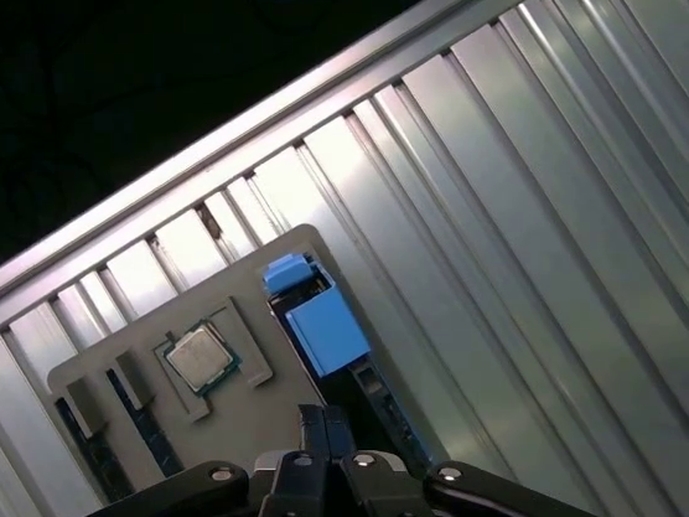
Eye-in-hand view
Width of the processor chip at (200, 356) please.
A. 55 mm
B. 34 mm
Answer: B
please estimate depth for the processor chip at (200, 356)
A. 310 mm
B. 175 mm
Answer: A
